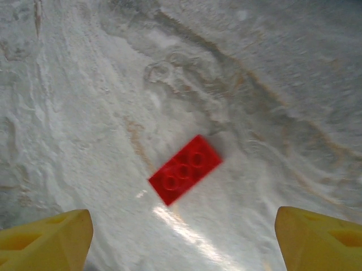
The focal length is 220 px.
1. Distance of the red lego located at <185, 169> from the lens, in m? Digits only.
0.193
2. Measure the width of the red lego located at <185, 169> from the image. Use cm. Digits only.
3.1
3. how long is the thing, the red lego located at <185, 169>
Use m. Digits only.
0.065
